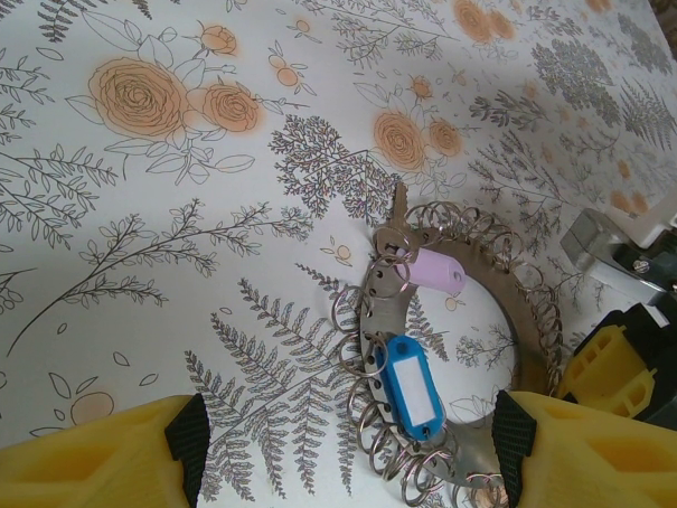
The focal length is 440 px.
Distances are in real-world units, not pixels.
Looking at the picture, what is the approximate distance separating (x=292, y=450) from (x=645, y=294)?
0.549 ft

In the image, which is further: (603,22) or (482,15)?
(603,22)

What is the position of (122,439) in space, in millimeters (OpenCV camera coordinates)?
(-36, 31, 72)

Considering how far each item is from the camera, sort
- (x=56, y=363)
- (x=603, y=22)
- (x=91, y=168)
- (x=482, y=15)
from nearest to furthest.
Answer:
1. (x=56, y=363)
2. (x=91, y=168)
3. (x=482, y=15)
4. (x=603, y=22)

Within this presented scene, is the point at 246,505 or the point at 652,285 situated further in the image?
the point at 652,285

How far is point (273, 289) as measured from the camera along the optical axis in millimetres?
196

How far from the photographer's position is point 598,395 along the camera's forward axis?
234 mm

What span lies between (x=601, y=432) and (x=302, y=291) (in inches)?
5.76

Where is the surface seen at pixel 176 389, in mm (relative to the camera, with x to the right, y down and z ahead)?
(-61, 51, 164)

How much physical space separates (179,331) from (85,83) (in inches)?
4.37

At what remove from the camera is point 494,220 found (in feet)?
0.96

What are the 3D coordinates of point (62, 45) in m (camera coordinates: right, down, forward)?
(-0.115, -0.087, 0.181)

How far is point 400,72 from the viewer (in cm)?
29.0

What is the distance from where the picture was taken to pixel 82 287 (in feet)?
0.52

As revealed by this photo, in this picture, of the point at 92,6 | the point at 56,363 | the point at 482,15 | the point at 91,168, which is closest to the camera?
the point at 56,363

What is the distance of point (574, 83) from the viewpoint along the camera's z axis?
429 millimetres

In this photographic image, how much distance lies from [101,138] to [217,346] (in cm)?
9.7

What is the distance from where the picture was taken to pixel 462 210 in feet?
0.92

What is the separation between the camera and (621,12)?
572mm

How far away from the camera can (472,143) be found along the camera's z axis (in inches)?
12.12

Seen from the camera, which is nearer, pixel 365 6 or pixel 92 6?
pixel 92 6

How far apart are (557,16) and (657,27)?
12.18 inches

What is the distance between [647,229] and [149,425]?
199mm
